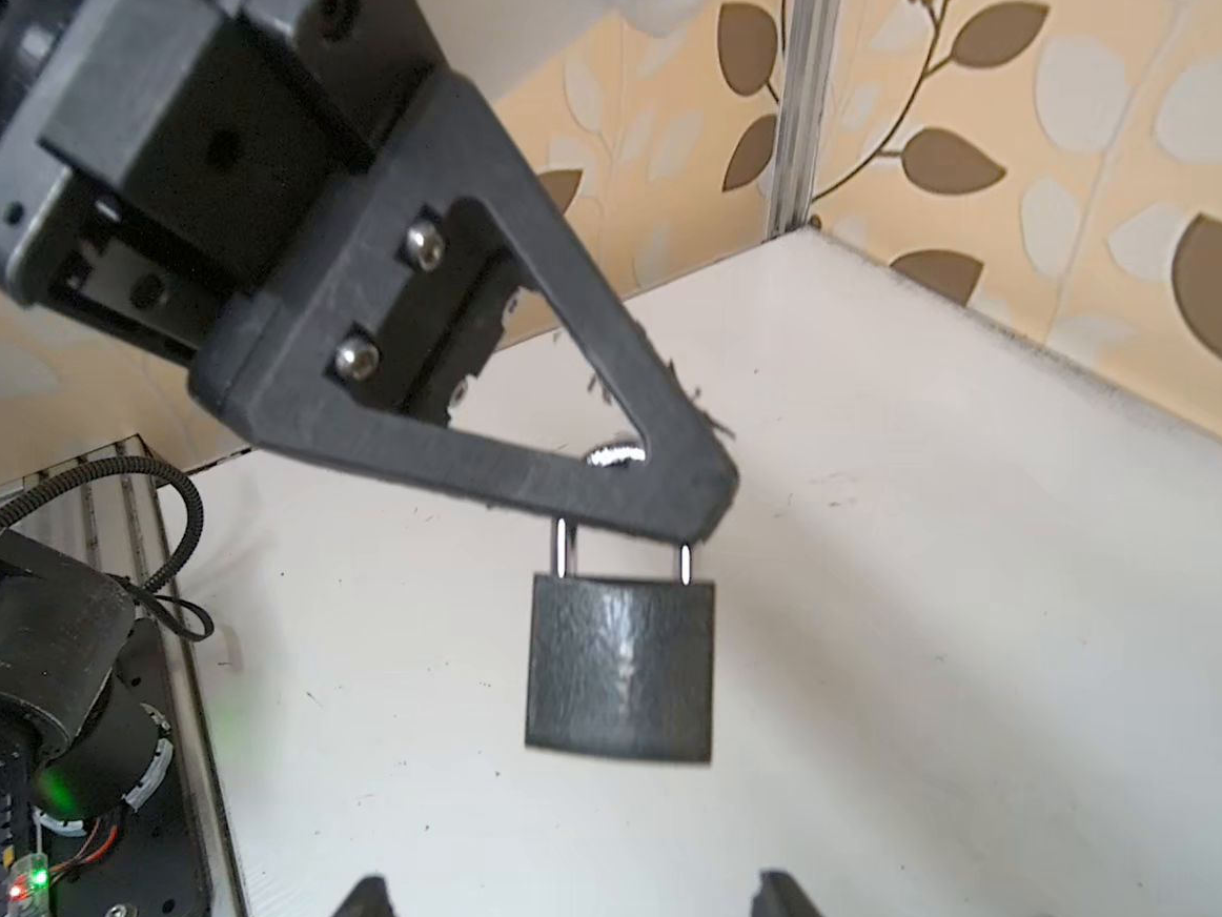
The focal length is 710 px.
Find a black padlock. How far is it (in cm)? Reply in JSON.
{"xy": [618, 661], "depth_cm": 11.4}
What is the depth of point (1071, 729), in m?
0.388
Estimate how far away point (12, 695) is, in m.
0.286
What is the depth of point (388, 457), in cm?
11.5
